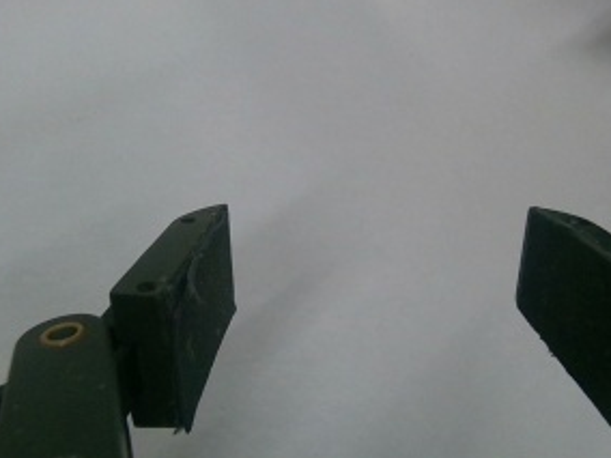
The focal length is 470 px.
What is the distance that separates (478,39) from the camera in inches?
10.41

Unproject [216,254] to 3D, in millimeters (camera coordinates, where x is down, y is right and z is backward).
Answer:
(5, -17, -93)

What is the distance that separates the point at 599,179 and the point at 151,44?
229 millimetres

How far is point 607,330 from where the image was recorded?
75 millimetres

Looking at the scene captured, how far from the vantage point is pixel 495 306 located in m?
0.18

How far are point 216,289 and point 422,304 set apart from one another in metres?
0.10

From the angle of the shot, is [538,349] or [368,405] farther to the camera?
[538,349]

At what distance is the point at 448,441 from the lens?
15.2 cm

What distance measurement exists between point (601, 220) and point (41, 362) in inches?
9.68

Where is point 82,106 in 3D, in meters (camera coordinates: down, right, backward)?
(-0.043, -0.078, -0.169)

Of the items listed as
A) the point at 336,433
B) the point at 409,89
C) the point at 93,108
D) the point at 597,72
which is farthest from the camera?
the point at 597,72

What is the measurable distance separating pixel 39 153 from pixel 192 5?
0.10m

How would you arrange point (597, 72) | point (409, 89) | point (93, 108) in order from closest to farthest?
point (93, 108), point (409, 89), point (597, 72)

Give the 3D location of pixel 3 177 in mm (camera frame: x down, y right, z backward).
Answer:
(-16, -93, -149)

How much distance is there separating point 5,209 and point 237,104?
8.9 centimetres

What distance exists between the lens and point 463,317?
0.18 meters

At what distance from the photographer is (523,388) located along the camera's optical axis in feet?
0.56

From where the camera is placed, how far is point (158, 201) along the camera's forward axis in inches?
6.32

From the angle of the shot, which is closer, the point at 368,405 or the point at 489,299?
the point at 368,405

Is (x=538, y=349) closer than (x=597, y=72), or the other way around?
(x=538, y=349)

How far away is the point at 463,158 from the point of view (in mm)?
216

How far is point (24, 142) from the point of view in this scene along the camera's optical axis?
0.16 meters

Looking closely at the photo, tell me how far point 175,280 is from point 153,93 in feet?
0.42
